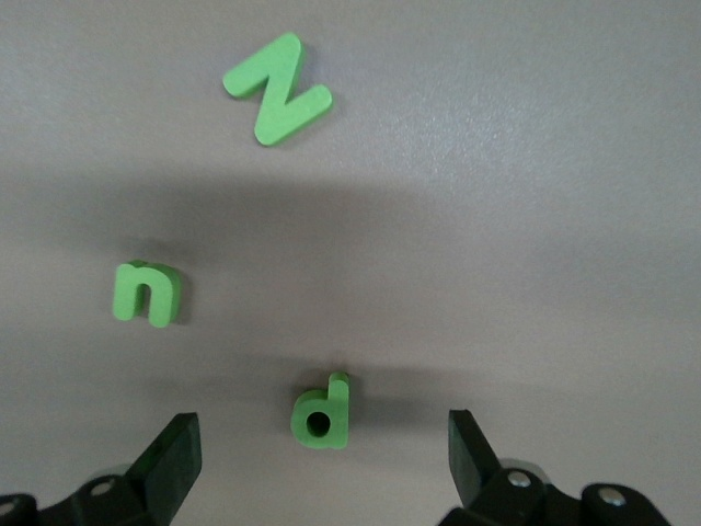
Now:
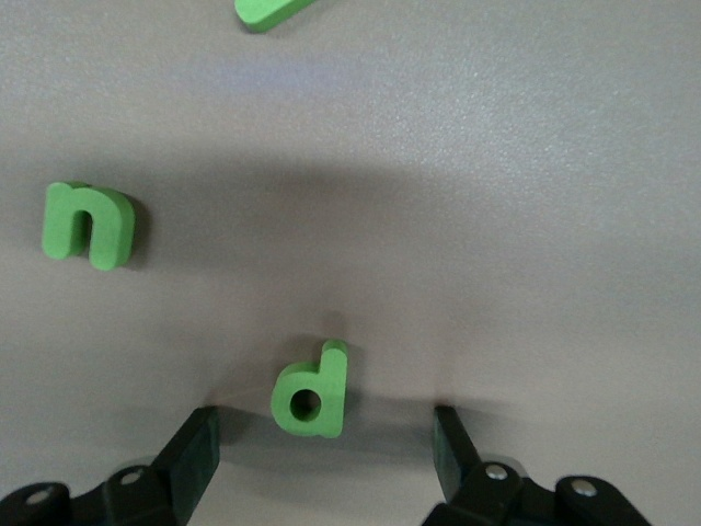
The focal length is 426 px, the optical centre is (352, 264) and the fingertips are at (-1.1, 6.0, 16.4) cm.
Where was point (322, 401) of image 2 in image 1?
[330, 421]
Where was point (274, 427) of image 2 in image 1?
[294, 444]
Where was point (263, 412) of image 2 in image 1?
[285, 432]
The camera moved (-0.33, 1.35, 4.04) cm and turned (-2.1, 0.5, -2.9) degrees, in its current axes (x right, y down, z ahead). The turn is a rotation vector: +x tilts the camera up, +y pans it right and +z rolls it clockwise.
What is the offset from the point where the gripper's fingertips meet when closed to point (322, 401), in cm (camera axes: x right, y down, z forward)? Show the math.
Match in image 1: (330, 421)
Lens distortion: small
With the camera's turn undone = (330, 421) rotated by (2.1, -0.5, 2.9) degrees = (319, 402)
Parallax in x = 319 - 322 = -3 px, too small to triangulate
Estimated depth: about 13.5 cm
Right of the camera = (x - centre x) * depth / focal length = (322 - 352) * 13.5 / 426 = -1.0 cm
Down from the camera = (y - centre y) * depth / focal length = (401 - 264) * 13.5 / 426 = 4.3 cm
Offset = (right, down, depth) - fingertips = (-1.0, 4.3, 13.5) - (-1.1, 6.0, 16.4) = (0.1, -1.7, -2.9) cm
Is that point where the fingertips would close? no
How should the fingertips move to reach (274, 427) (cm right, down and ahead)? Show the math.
Match in image 1: (294, 444)
Lens distortion: small
With the camera's turn undone = (294, 444) rotated by (2.1, -0.5, 2.9) degrees = (283, 423)
Parallax in x = 283 - 274 = 9 px, too small to triangulate
Estimated depth: about 14.7 cm
Right of the camera = (x - centre x) * depth / focal length = (274 - 352) * 14.7 / 426 = -2.7 cm
Down from the camera = (y - centre y) * depth / focal length = (427 - 264) * 14.7 / 426 = 5.6 cm
Offset = (right, down, depth) - fingertips = (-2.7, 5.6, 14.7) - (-1.1, 6.0, 16.4) = (-1.6, -0.4, -1.7) cm
Is that point where the fingertips would close? yes
